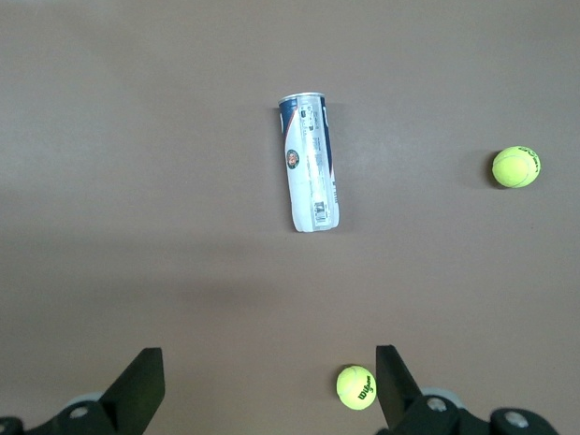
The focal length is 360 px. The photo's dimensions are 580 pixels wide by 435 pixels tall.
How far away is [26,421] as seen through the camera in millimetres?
667

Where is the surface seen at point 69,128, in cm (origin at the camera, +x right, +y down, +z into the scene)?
(-37.9, -15.3, 62.3)

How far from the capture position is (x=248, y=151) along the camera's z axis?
0.622m

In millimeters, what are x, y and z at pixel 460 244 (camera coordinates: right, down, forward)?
(298, 47, 626)

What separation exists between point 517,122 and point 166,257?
2.131 feet

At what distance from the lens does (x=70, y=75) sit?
61.6 centimetres

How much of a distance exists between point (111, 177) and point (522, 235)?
722 mm

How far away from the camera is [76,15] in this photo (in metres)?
0.608

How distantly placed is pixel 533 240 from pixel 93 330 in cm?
80.0

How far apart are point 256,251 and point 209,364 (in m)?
0.226

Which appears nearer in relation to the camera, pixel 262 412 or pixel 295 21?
pixel 295 21

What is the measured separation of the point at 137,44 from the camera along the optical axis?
0.610m

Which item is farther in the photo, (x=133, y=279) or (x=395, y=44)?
(x=133, y=279)

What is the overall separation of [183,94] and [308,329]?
0.461m

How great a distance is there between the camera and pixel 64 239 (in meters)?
0.638

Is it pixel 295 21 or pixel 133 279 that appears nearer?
pixel 295 21

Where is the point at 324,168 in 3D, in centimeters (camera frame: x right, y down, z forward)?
(5.2, -7.4, 55.3)

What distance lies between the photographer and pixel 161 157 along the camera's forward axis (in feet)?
2.049

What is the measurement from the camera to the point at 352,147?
24.32 inches

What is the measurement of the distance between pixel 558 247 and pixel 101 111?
82.6 cm

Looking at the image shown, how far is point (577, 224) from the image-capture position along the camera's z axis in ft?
2.030
